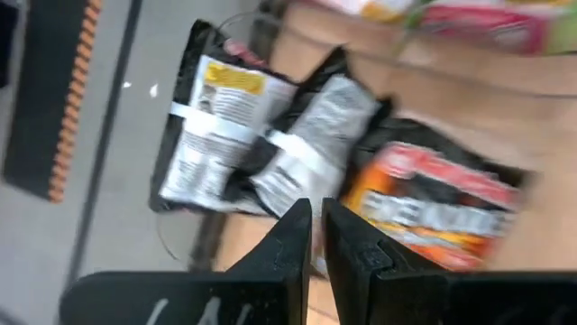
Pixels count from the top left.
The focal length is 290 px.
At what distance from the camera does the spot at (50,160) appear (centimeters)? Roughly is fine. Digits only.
153

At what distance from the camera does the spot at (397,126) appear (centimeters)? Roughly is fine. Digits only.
18

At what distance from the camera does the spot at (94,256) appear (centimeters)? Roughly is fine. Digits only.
142

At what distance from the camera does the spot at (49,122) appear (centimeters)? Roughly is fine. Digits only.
153

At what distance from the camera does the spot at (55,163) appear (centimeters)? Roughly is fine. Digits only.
151

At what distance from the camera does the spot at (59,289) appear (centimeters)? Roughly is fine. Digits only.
148

